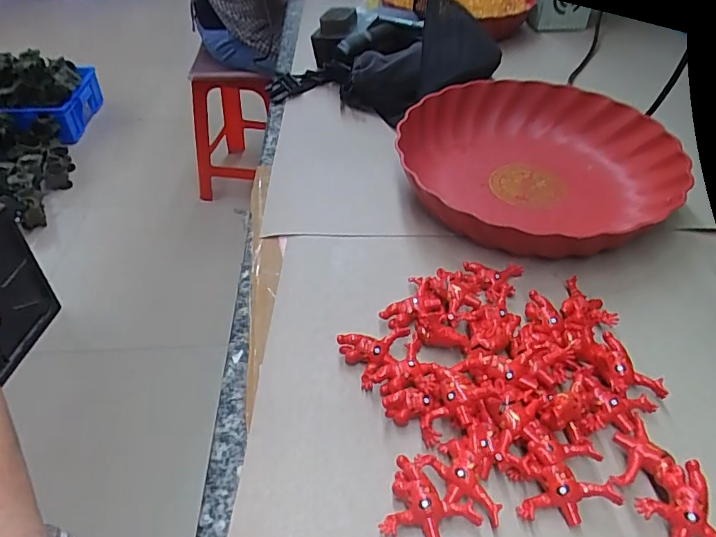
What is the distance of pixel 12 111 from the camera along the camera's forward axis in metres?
2.129

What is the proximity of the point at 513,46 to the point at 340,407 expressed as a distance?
0.812m

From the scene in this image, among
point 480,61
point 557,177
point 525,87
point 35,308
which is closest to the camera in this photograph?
point 557,177

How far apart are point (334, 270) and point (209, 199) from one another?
1.579m

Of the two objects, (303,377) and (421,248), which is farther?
(421,248)

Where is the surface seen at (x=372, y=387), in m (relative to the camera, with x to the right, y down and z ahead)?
(0.009, 0.075, 0.326)

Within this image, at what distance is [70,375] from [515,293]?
1317 mm

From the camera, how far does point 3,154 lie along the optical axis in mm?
2034

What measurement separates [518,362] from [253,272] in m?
0.216

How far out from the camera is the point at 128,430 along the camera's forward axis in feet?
4.753

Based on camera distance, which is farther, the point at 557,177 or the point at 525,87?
the point at 525,87

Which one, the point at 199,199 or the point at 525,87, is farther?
the point at 199,199

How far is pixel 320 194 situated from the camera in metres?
0.707

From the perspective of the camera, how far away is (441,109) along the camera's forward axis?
0.556 metres

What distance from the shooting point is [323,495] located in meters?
0.275

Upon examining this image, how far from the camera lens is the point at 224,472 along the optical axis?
297 mm

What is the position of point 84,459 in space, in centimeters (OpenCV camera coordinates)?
(-76.7, 53.4, 144.7)

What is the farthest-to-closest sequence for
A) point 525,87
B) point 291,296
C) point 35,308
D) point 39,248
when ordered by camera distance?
point 39,248, point 35,308, point 525,87, point 291,296

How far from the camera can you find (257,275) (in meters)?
0.411

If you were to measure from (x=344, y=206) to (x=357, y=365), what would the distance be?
416mm

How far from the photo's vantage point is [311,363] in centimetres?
34.5

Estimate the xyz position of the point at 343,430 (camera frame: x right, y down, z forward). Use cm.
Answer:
(-0.9, 9.6, 30.7)

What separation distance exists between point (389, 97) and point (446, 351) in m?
0.397
